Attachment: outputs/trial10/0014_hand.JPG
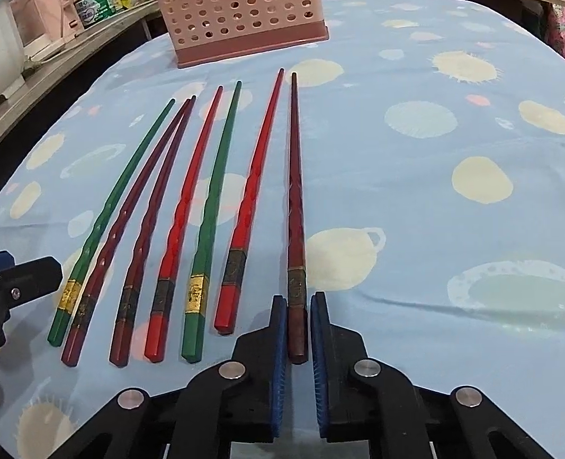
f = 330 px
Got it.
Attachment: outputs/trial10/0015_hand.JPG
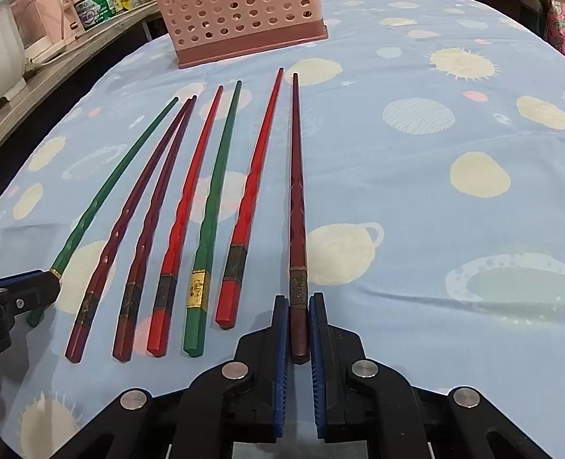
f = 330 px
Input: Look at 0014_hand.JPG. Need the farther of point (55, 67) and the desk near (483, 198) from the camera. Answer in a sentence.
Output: Of point (55, 67) and the desk near (483, 198), the camera is farther from point (55, 67).
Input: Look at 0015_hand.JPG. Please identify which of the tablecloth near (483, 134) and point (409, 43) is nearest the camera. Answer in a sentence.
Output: Between the tablecloth near (483, 134) and point (409, 43), the lens is nearest to the tablecloth near (483, 134).
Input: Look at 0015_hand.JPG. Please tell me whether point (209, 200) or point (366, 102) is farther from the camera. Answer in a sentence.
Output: In terms of distance to the camera, between point (209, 200) and point (366, 102) the larger belongs to point (366, 102).
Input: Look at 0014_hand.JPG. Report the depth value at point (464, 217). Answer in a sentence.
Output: The camera sees point (464, 217) at a depth of 14.1 cm.
